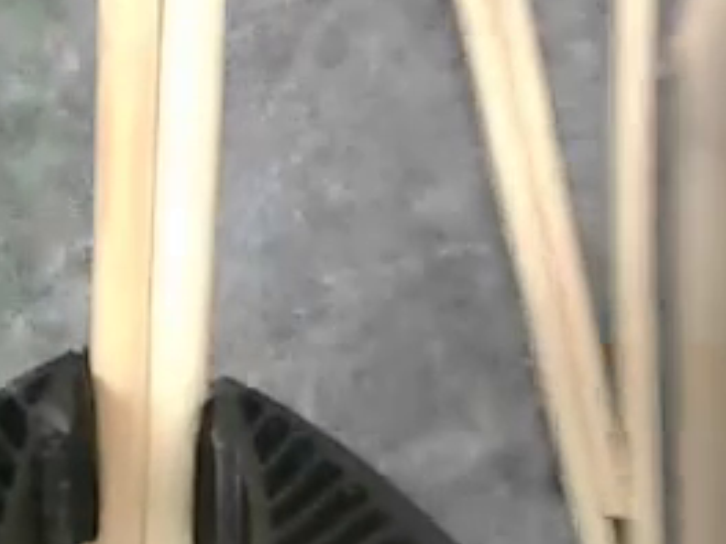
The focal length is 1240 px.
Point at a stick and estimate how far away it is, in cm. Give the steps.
Location: (562, 309)
Edge pixels: (479, 106), (546, 91)
Size in pixels = sqrt((546 - 479)^2 + (106 - 91)^2) = 69 px
Real size ≈ 1.1 cm
Distance from the camera = focal length * real size / size in pixels = 1240 * 1.1 / 69 = 19.8 cm
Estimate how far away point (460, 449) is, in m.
0.209
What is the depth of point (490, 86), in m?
0.194
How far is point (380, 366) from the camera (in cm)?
20.4
